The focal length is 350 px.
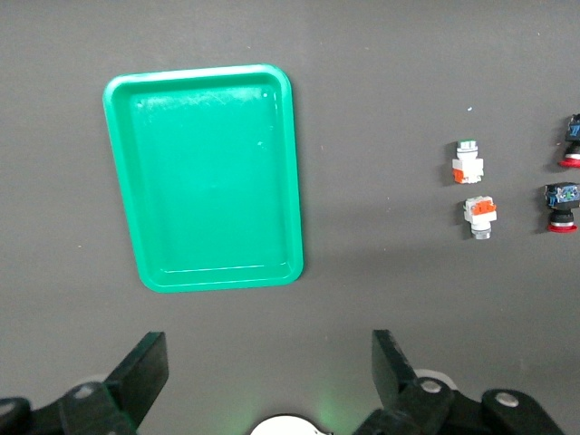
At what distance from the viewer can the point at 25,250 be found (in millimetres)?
575

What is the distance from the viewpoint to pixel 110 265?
0.584 metres

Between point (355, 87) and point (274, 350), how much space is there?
1.518 ft

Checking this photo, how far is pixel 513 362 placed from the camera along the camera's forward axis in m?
0.645

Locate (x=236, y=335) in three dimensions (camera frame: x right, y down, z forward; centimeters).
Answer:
(-9.9, 20.3, 62.4)

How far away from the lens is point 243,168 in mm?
540

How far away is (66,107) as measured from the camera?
51.4cm

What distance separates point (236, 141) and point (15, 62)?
0.328m

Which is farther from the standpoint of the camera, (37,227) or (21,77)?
(37,227)

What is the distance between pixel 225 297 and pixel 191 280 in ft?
0.221

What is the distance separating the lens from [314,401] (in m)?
0.666

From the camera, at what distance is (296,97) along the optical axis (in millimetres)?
514

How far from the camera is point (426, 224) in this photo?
0.570 metres

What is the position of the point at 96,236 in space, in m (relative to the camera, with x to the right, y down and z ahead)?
(-0.321, 0.025, 0.570)

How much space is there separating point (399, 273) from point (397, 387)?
50.2 cm

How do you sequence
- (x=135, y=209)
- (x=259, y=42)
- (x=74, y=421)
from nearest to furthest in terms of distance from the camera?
(x=74, y=421) < (x=259, y=42) < (x=135, y=209)

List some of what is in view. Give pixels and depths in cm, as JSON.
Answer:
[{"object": "green tray", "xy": [204, 177], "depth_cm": 54.4}]

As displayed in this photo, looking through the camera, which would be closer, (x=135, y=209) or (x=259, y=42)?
(x=259, y=42)
